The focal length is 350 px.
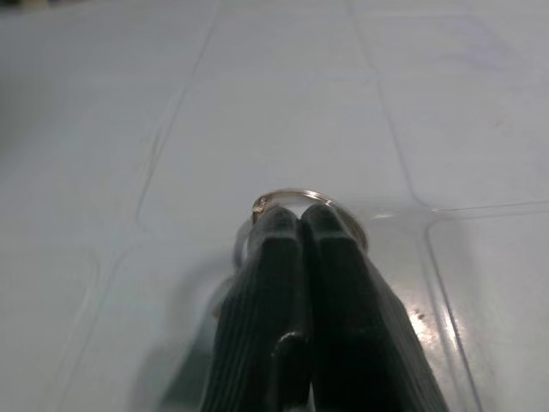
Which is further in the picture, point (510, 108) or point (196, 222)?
point (510, 108)

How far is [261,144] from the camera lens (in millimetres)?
155

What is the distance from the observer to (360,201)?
5.24 inches

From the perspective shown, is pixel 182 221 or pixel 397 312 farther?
pixel 182 221

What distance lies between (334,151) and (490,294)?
0.081m

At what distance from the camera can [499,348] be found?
9.6 cm

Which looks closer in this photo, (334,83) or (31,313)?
(31,313)

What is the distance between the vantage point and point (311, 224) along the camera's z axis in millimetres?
91

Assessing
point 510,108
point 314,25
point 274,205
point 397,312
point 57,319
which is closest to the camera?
point 397,312

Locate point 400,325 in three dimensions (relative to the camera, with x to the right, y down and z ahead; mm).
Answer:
(22, 22, 61)

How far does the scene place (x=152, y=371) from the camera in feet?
0.289

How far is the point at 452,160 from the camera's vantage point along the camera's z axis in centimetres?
15.4

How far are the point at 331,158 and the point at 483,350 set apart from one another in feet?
0.289

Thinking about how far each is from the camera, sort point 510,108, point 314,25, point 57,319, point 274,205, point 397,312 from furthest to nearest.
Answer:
1. point 314,25
2. point 510,108
3. point 274,205
4. point 57,319
5. point 397,312

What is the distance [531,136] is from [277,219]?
0.152 m

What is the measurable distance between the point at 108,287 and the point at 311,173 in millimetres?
85

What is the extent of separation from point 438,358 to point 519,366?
0.022 metres

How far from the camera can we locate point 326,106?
179 millimetres

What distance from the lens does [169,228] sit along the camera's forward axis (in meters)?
0.121

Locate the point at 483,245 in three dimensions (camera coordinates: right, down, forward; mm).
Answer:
(74, 15, 122)

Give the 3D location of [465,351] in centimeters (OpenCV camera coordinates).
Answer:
(5.2, 4.1, 9.5)

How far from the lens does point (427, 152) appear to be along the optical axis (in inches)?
6.19

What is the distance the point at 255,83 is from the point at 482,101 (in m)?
0.127
